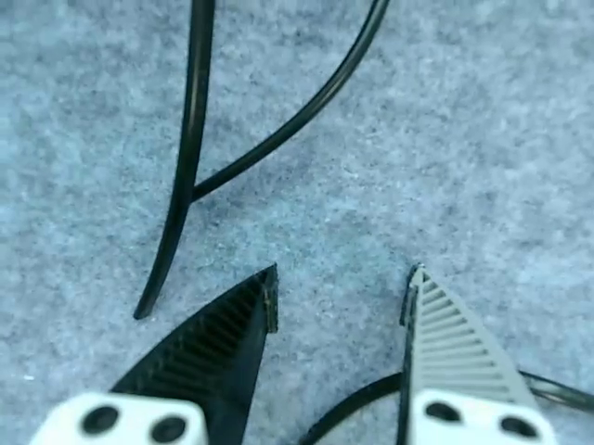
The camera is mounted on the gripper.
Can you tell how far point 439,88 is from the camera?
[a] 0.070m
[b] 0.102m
b
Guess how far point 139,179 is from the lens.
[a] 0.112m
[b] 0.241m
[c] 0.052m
a
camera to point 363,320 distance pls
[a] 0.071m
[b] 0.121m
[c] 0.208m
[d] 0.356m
b
